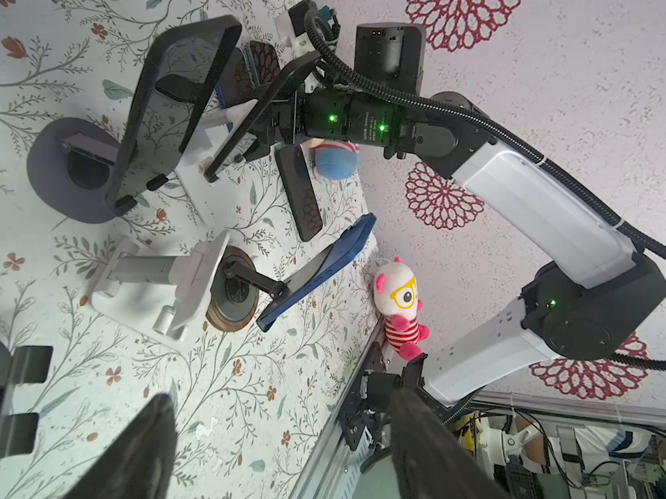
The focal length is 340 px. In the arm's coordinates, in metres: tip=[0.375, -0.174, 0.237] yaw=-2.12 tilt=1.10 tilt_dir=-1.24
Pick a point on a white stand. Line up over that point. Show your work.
White stand: at (146, 279)
Spot straight below the gripper: (33, 368)
Gap right in the image ≈ 0.057 m
Gap up in the image ≈ 0.055 m
Image right, in the arm's axes = (cos(yaw), sin(yaw)) = (cos(-2.12), sin(-2.12)) = (-0.522, -0.853)
Image up, in the arm's axes = (-sin(yaw), cos(yaw)) = (0.853, -0.522)
Move = gap right × image right + gap up × image up = 0.057 × (-0.522, -0.853) + 0.055 × (0.853, -0.522) = (0.017, -0.077) m
Goal = tip + move = (0.375, -0.174) + (0.017, -0.077) = (0.392, -0.251) m
Distance to move = √(0.017² + (-0.077)²) = 0.079 m
Lined up already (within 0.02 m)? 0.079 ≥ 0.02, so no
